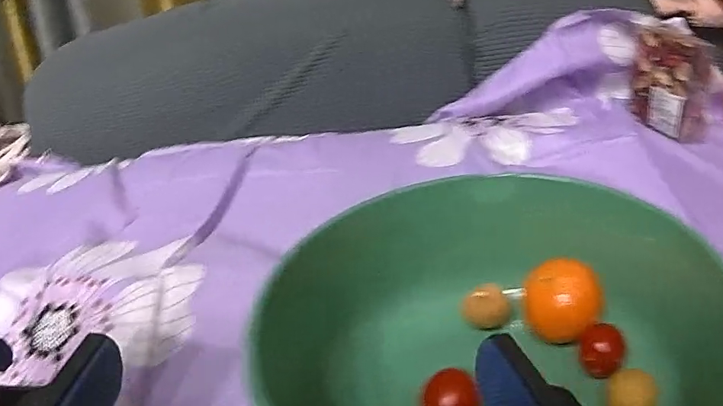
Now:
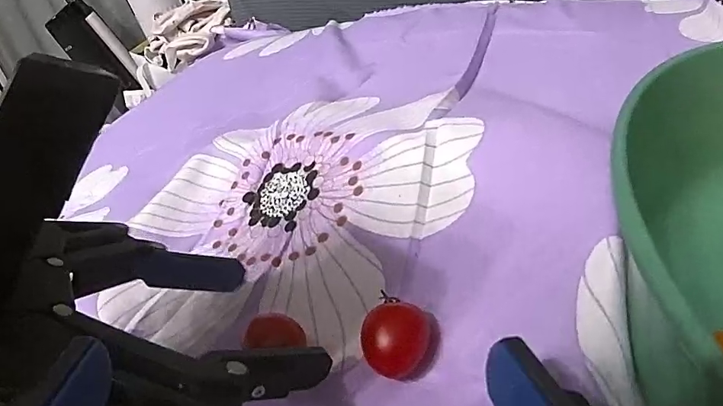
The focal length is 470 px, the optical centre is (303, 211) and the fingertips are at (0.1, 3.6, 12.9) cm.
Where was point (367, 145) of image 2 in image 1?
[116, 290]
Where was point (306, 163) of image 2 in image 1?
[70, 304]
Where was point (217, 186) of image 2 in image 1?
[2, 322]
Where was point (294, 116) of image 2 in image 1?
[63, 261]
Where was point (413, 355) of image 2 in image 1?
out of view
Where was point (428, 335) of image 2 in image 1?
out of view
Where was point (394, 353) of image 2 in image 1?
out of view
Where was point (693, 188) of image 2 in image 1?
[382, 305]
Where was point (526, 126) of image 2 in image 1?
[236, 269]
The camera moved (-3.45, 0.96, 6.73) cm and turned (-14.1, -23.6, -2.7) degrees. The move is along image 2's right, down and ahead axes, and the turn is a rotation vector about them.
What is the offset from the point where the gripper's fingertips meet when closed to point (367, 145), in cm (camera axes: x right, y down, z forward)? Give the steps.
Match in image 1: (116, 290)
Lens distortion: too large to triangulate
Estimated depth ≈ 27.2 cm
Right of the camera = (x - centre x) * depth / focal length = (367 - 303) * 27.2 / 470 = 3.7 cm
Down from the camera = (y - centre y) * depth / focal length = (145 - 211) * 27.2 / 470 = -3.8 cm
Offset = (right, down, depth) - fingertips = (3.7, -3.8, 27.2) - (0.1, 3.6, 12.9) = (3.6, -7.4, 14.3) cm
Between the fingers? no
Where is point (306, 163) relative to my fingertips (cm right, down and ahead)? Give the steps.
Match in image 1: (70, 304)
Lens distortion: too large to triangulate
Estimated depth ≈ 29.3 cm
Right of the camera = (x - centre x) * depth / focal length = (306 - 303) * 29.3 / 470 = 0.2 cm
Down from the camera = (y - centre y) * depth / focal length = (163 - 211) * 29.3 / 470 = -3.0 cm
Offset = (right, down, depth) - fingertips = (0.2, -3.0, 29.3) - (0.1, 3.6, 12.9) = (0.1, -6.6, 16.4) cm
Between the fingers? no
